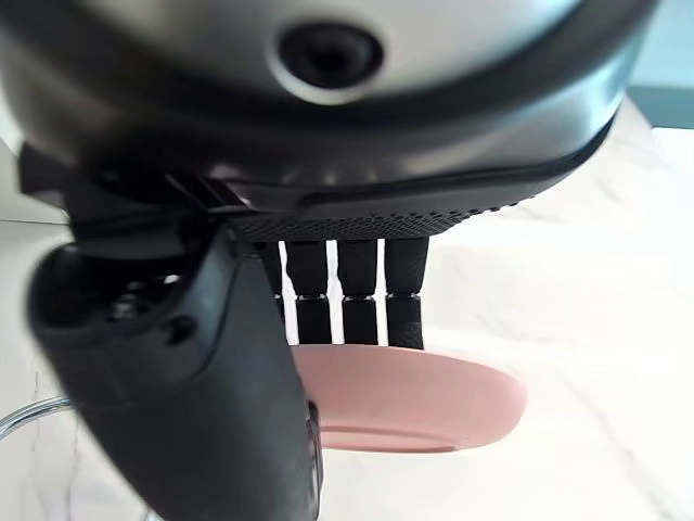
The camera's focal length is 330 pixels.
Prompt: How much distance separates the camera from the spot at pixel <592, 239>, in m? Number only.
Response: 0.554

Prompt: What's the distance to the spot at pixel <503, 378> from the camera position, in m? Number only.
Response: 0.125

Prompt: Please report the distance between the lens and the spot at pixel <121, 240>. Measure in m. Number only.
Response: 0.053

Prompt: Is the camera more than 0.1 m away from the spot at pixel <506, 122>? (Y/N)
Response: N.

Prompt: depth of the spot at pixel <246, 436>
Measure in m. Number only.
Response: 0.062

